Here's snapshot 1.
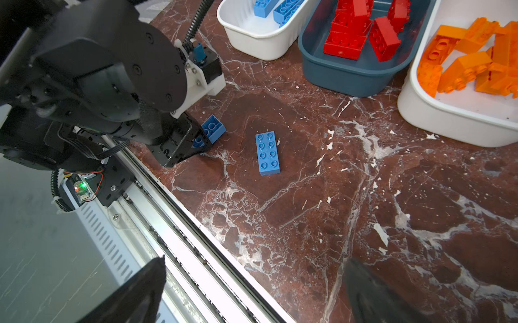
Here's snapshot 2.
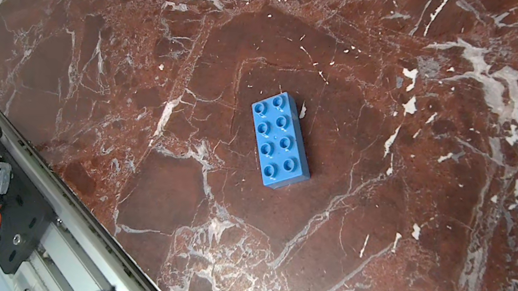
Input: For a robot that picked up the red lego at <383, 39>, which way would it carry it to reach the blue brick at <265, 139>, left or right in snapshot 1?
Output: Left.
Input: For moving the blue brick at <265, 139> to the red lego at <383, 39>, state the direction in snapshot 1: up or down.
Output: Up.
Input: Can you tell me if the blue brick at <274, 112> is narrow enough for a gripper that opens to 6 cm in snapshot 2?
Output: Yes.
